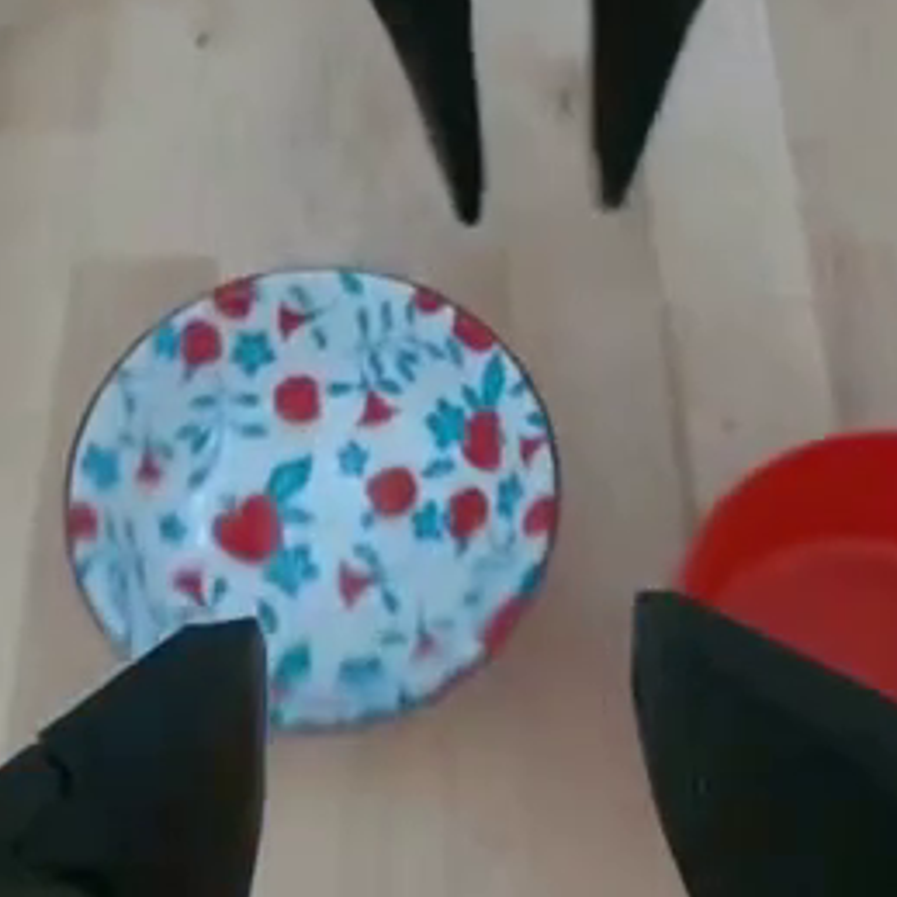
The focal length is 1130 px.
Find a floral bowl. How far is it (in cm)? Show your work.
Position in the image: (313, 448)
Endpoints: (100, 386), (528, 590)
Size in the image = sqrt((528 - 100)^2 + (590 - 386)^2) = 474 px
Physical size ≈ 11.8 cm
Distance = focal length * physical size / size in the image = 1130 * 11.8 / 474 = 28.1 cm
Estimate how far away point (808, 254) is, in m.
0.347
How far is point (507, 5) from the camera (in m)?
0.395
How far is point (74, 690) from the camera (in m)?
0.307
